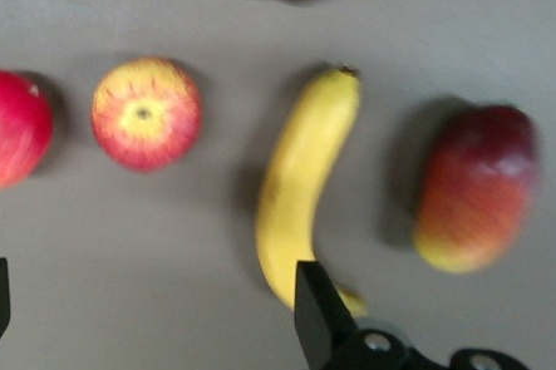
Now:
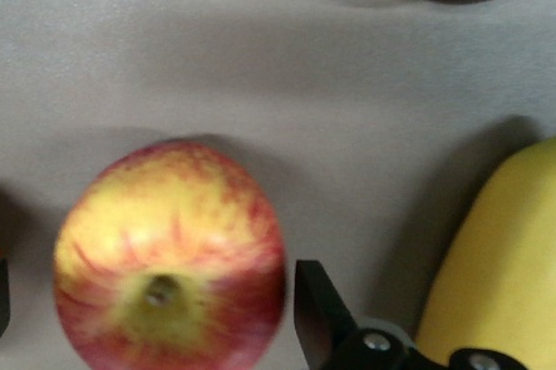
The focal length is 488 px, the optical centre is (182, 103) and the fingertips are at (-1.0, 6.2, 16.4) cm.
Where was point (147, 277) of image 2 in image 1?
[137, 107]
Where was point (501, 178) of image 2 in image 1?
[307, 87]
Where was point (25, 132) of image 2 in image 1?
[69, 50]
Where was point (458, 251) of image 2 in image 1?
[287, 121]
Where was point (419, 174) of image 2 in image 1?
[272, 85]
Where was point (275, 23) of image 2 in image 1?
[207, 2]
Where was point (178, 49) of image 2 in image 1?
[156, 11]
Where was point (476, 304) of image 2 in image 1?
[290, 144]
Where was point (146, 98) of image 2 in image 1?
[136, 36]
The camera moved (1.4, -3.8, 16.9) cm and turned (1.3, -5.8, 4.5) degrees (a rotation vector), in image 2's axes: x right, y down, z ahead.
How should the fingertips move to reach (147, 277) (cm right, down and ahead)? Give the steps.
Same point in image 1: (137, 107)
Lens distortion: small
Without the rotation = (137, 107) rotated by (-1.3, 5.8, -4.5) degrees = (187, 120)
Shift in y = 120 - 277 = -157 px
Pixels from centre = 120 - 103 = 17 px
Depth = (focal length · move down - pixels from centre · move ahead) / shift = (488 · (-3.8) - 17 · 16.9) / (-157) = (-1854.4 - 287.3) / (-157) = -2141.7 / (-157) = 13.6 cm
Right of the camera = (x - centre x) · depth / focal length = (147 - 182) · 13.6 / 488 = -1.0 cm
Down from the camera = (y - centre y) · depth / focal length = (277 - 103) · 13.6 / 488 = 4.8 cm
Offset = (right, down, depth) - fingertips = (-1.0, 4.8, 13.6) - (-1.0, 6.2, 16.4) = (0.0, -1.4, -2.8) cm
Is that point where the fingertips would close? maybe
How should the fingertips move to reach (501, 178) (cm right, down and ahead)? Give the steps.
Same point in image 1: (307, 87)
Lens distortion: small
Without the rotation = (307, 87) rotated by (-1.3, 5.8, -4.5) degrees = (360, 86)
Shift in x = 360 - 501 = -141 px
Pixels from centre = 360 - 182 = 178 px
Depth = (focal length · move right - pixels from centre · move ahead) / shift = (488 · 1.4 - 178 · 16.9) / (-141) = (683.2 - 3008.2) / (-141) = -2325 / (-141) = 16.5 cm
Right of the camera = (x - centre x) · depth / focal length = (501 - 182) · 16.5 / 488 = 10.8 cm
Down from the camera = (y - centre y) · depth / focal length = (178 - 103) · 16.5 / 488 = 2.5 cm
Offset = (right, down, depth) - fingertips = (10.8, 2.5, 16.5) - (-1.0, 6.2, 16.4) = (11.8, -3.7, 0.1) cm
Is that point where the fingertips would close? no
